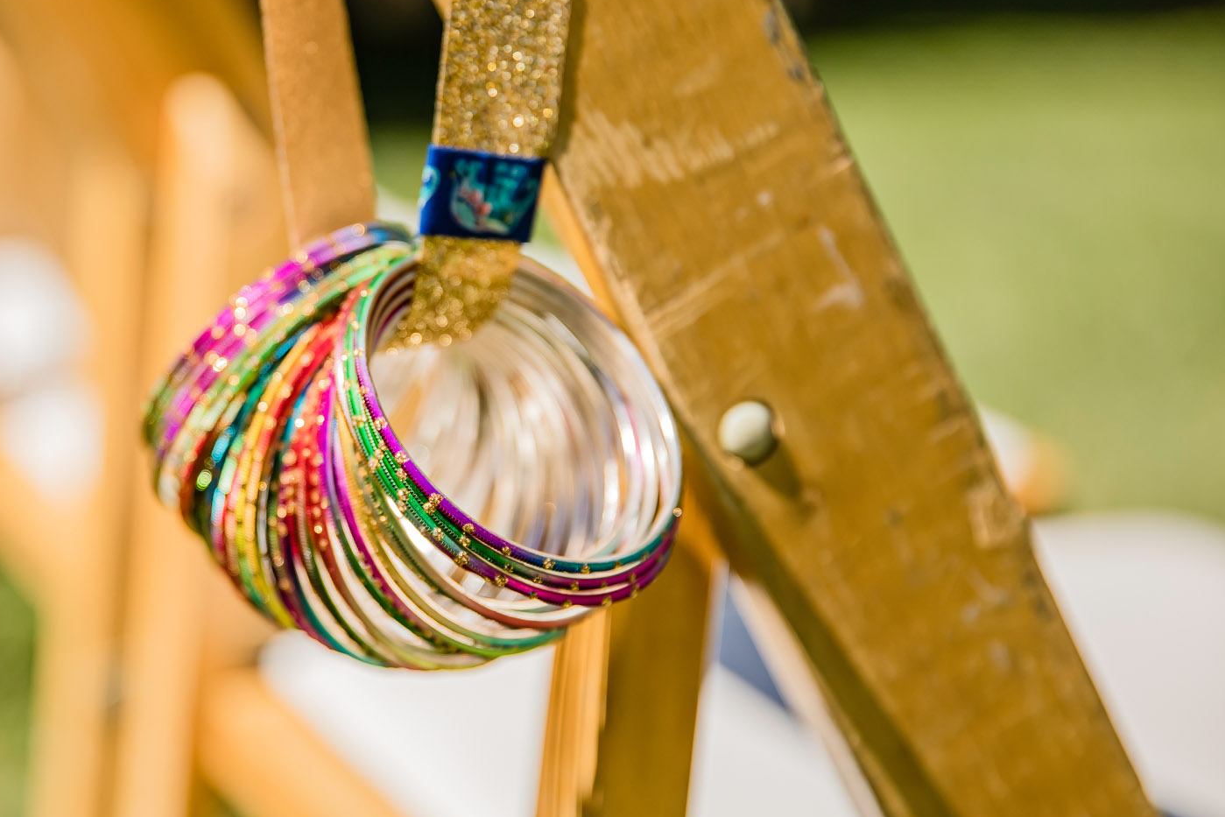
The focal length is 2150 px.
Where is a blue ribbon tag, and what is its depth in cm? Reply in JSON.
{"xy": [478, 195], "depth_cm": 42.1}
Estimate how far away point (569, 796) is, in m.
0.501
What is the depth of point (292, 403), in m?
0.454
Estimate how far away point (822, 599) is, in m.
0.455
